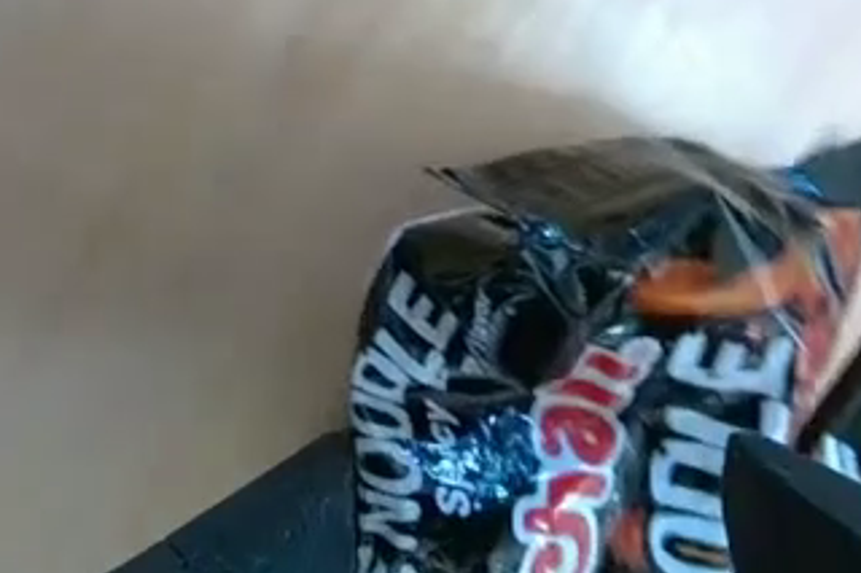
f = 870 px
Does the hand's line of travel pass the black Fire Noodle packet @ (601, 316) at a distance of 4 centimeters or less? Yes
